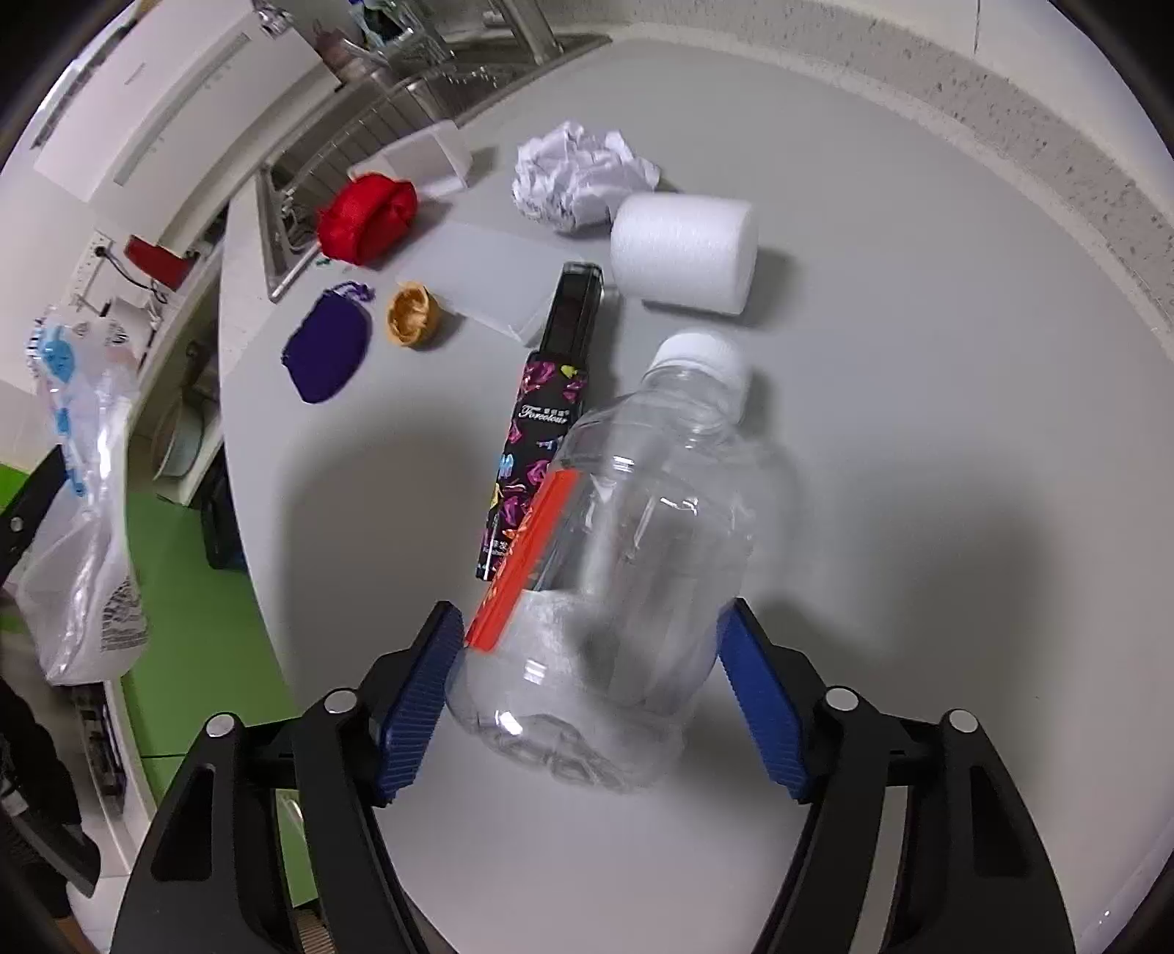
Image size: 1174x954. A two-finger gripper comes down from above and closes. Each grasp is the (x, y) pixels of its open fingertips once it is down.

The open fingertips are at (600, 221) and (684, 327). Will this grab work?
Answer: No

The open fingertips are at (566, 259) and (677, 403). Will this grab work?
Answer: No

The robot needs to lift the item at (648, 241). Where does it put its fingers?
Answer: [[597, 256], [798, 303]]

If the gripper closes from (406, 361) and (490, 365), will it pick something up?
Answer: No

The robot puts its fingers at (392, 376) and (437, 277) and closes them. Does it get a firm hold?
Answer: Yes

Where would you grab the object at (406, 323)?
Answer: [[386, 363], [453, 285]]

